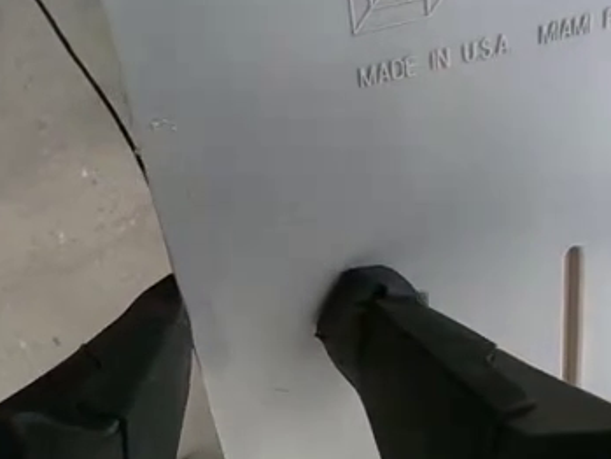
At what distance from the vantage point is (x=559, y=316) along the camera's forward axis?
0.392 ft

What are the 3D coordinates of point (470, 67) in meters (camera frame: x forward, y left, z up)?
(0.094, -0.026, 0.026)

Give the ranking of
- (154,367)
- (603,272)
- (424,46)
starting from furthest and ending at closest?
(603,272), (424,46), (154,367)

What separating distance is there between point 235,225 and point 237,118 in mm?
17

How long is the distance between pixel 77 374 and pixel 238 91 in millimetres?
46

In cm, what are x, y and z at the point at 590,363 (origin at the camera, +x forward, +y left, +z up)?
(12.8, -5.9, -2.8)

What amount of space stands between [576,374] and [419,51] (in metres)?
0.079

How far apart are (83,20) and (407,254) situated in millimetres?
823

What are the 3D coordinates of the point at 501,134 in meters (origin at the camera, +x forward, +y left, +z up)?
(0.100, -0.033, 0.016)

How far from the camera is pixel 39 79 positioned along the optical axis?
79.7 centimetres

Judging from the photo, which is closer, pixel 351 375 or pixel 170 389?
pixel 170 389

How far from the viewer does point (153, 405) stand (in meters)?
0.067

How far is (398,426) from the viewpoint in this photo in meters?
0.084

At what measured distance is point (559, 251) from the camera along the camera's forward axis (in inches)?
4.44

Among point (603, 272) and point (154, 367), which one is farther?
point (603, 272)

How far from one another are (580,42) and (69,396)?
0.307 feet

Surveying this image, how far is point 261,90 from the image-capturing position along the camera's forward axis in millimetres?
86

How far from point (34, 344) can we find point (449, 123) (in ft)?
3.293

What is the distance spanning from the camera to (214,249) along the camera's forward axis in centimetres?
9.3

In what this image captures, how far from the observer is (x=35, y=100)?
2.641 ft

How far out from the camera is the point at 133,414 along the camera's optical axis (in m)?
0.060

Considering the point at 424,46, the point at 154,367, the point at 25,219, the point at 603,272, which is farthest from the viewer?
the point at 25,219

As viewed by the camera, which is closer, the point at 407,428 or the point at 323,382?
the point at 407,428
